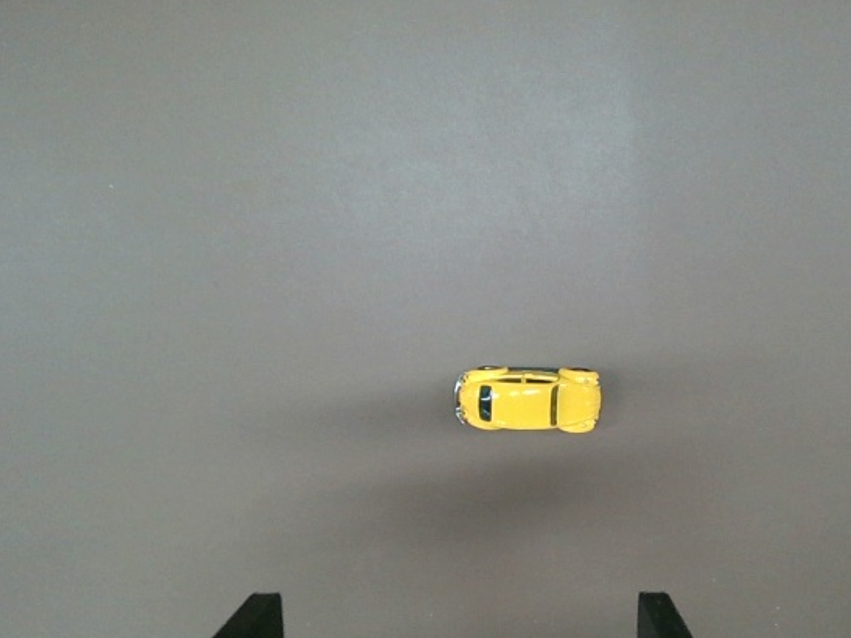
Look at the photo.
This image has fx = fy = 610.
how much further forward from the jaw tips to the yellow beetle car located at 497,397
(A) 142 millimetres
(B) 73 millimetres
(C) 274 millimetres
(C) 274 millimetres
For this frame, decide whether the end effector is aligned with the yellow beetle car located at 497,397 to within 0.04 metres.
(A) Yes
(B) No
(A) Yes
